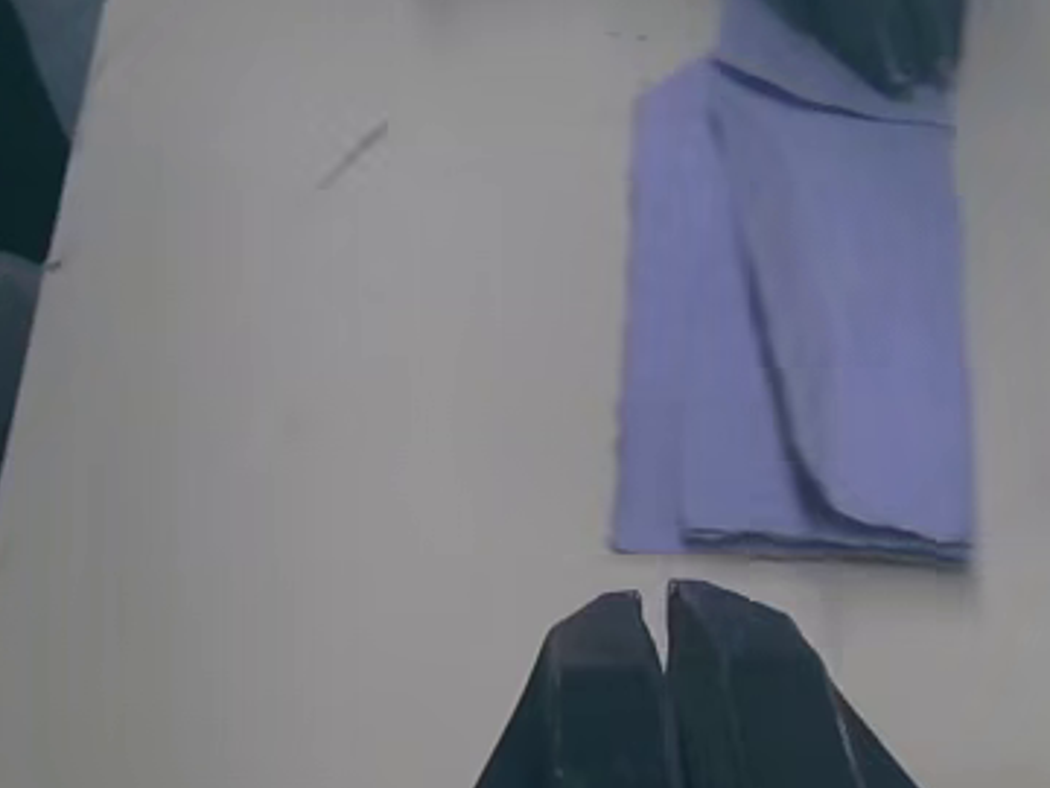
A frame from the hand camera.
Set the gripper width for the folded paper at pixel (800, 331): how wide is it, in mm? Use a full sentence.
The span of the folded paper at pixel (800, 331) from edge to edge is 44 millimetres.
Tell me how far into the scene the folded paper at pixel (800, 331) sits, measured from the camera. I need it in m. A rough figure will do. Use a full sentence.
In this image, the depth of the folded paper at pixel (800, 331) is roughly 0.14 metres.
